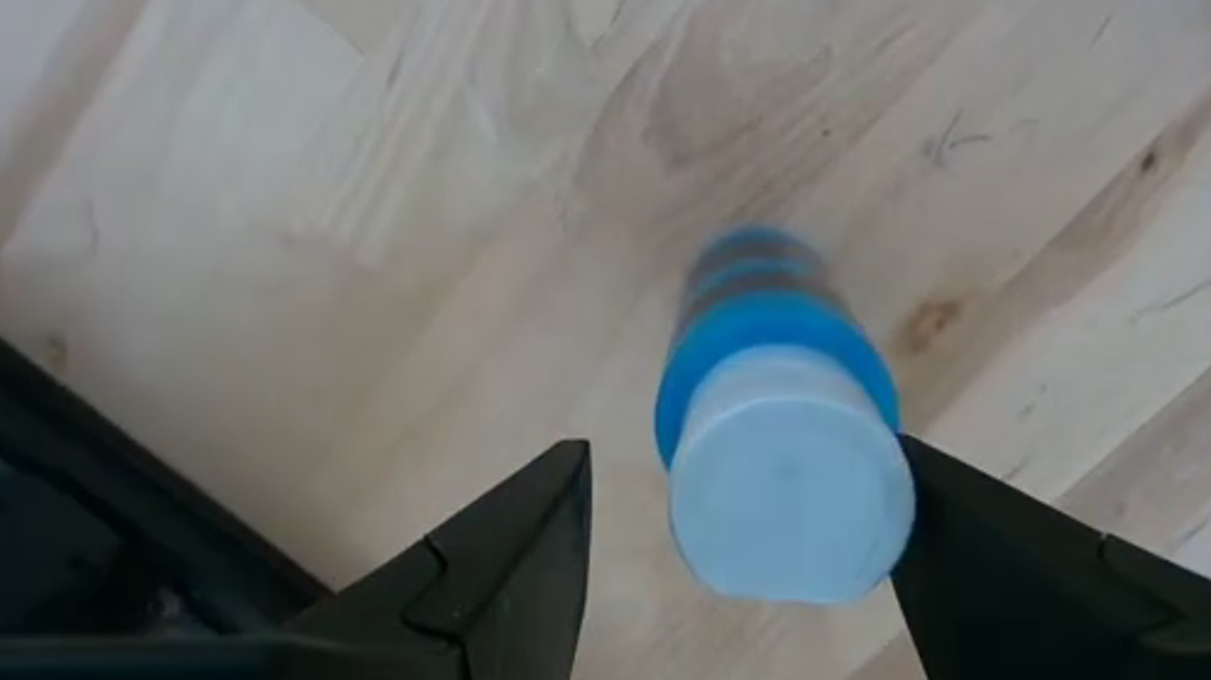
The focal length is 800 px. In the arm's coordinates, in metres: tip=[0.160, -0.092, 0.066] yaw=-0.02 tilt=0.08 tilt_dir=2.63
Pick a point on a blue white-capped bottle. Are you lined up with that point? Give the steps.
Blue white-capped bottle: pixel (776, 412)
Spot straight below the gripper: (728, 461)
Error right in the picture ≈ 0.005 m
Error up in the picture ≈ 0.018 m
Picture right, in the arm's axes = (cos(yaw), sin(yaw)) = (cos(-0.02), sin(-0.02)) = (1.000, -0.020)
Picture up, in the arm's axes = (-sin(yaw), cos(yaw)) = (0.020, 1.000)
Move = error right · picture right + error up · picture up = 0.005 · (1.000, -0.020) + 0.018 · (0.020, 1.000) = (0.005, 0.018) m
New position = tip + move = (0.160, -0.092) + (0.005, 0.018) = (0.165, -0.074) m
Distance to move = √(0.005² + 0.018²) = 0.019 m
Lined up (within 0.02 m)? 0.019 < 0.02, so yes
